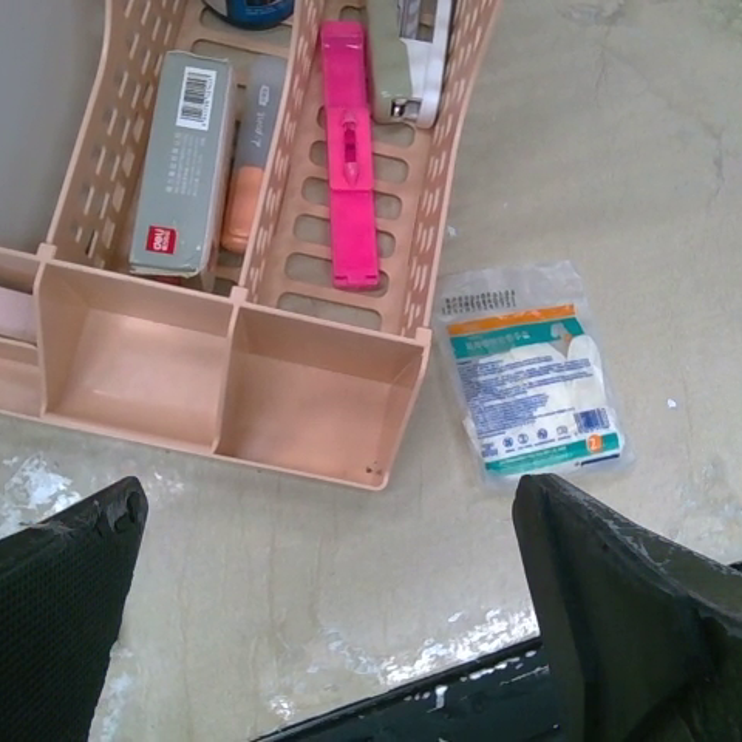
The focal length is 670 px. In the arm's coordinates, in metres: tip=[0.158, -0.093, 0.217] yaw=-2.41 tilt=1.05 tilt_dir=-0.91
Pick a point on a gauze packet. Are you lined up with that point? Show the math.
Gauze packet: at (527, 387)
Spot straight below the gripper: (311, 510)
Offset right in the picture ≈ 0.118 m
Offset up in the picture ≈ 0.067 m
Picture right, in the arm's axes = (cos(yaw), sin(yaw)) = (cos(-2.41), sin(-2.41)) = (-0.744, -0.668)
Picture up, in the arm's axes = (-sin(yaw), cos(yaw)) = (0.668, -0.744)
Move = offset right × picture right + offset up × picture up = 0.118 × (-0.744, -0.668) + 0.067 × (0.668, -0.744) = (-0.043, -0.129) m
Target = tip + move = (0.158, -0.093) + (-0.043, -0.129) = (0.115, -0.222) m
Length of the move = √((-0.043)² + (-0.129)²) = 0.136 m
Lined up (within 0.02 m)? 0.136 ≥ 0.02, so no
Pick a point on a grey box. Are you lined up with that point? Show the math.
Grey box: at (181, 163)
Spot straight below the gripper: (311, 510)
Offset right in the picture ≈ -0.067 m
Offset up in the picture ≈ 0.159 m
Picture right, in the arm's axes = (cos(yaw), sin(yaw)) = (cos(-2.41), sin(-2.41)) = (-0.744, -0.668)
Picture up, in the arm's axes = (-sin(yaw), cos(yaw)) = (0.668, -0.744)
Move = offset right × picture right + offset up × picture up = -0.067 × (-0.744, -0.668) + 0.159 × (0.668, -0.744) = (0.156, -0.074) m
Target = tip + move = (0.158, -0.093) + (0.156, -0.074) = (0.314, -0.167) m
Length of the move = √(0.156² + (-0.074)²) = 0.173 m
Lined up (within 0.02 m)? 0.173 ≥ 0.02, so no
